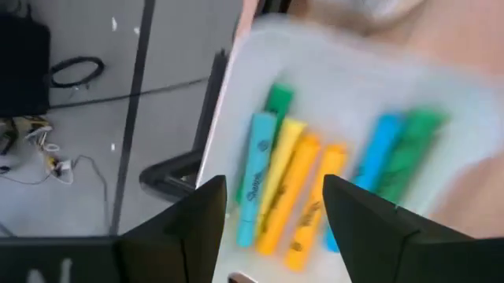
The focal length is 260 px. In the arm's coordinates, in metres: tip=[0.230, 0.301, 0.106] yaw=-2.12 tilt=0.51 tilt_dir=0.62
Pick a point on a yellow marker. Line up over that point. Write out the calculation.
Yellow marker: at (307, 149)
Spot straight below the gripper: (326, 150)
Offset right in the image ≈ -0.014 m
Offset up in the image ≈ 0.000 m
Image right, in the arm's axes = (cos(yaw), sin(yaw)) = (cos(-2.12), sin(-2.12)) = (-0.522, -0.853)
Image up, in the arm's axes = (-sin(yaw), cos(yaw)) = (0.853, -0.522)
Move = offset right * image right + offset up * image up = -0.014 * (-0.522, -0.853) + 0.000 * (0.853, -0.522) = (0.007, 0.012) m
Goal = tip + move = (0.230, 0.301) + (0.007, 0.012) = (0.237, 0.313) m
Distance to move = sqrt(0.007^2 + 0.012^2) = 0.014 m
Lined up already (within 0.02 m)? 0.014 < 0.02, so yes
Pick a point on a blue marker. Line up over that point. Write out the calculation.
Blue marker: at (263, 119)
Spot straight below the gripper: (326, 150)
Offset right in the image ≈ -0.041 m
Offset up in the image ≈ 0.025 m
Image right, in the arm's axes = (cos(yaw), sin(yaw)) = (cos(-2.12), sin(-2.12)) = (-0.522, -0.853)
Image up, in the arm's axes = (-sin(yaw), cos(yaw)) = (0.853, -0.522)
Move = offset right * image right + offset up * image up = -0.041 * (-0.522, -0.853) + 0.025 * (0.853, -0.522) = (0.043, 0.022) m
Goal = tip + move = (0.230, 0.301) + (0.043, 0.022) = (0.273, 0.323) m
Distance to move = sqrt(0.043^2 + 0.022^2) = 0.048 m
Lined up already (within 0.02 m)? 0.048 >= 0.02, so no
